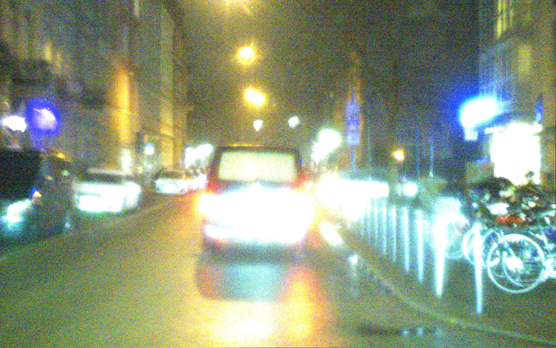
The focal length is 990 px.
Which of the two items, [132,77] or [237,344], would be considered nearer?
[237,344]

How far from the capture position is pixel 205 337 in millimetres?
9028

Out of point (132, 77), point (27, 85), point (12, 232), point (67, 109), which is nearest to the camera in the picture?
point (12, 232)

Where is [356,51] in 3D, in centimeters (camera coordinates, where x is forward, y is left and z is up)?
(3262, -264, 388)

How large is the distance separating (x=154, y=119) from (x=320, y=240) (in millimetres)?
56211

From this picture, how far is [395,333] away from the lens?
920 centimetres

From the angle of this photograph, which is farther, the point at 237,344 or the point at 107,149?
the point at 107,149

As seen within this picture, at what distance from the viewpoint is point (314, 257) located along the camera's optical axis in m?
16.2

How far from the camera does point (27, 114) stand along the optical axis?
37409mm

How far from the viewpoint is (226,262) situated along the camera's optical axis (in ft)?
54.0

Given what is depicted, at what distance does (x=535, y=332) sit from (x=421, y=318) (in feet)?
4.48

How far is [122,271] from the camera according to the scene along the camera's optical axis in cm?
1492

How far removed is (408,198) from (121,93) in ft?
108

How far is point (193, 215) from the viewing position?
53.6 feet

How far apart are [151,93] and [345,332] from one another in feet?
217

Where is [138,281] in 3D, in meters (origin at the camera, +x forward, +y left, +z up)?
(13.49, 1.87, -1.49)

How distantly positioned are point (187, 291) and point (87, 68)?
40118 mm

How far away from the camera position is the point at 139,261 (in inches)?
638

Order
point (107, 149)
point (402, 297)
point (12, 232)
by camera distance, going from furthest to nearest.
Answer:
point (107, 149), point (12, 232), point (402, 297)

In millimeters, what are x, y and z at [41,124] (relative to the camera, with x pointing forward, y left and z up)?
(39649, 9368, 1807)

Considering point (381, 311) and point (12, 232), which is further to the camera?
point (12, 232)

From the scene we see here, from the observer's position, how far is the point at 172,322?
32.2 ft

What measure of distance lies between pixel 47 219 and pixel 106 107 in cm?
3023
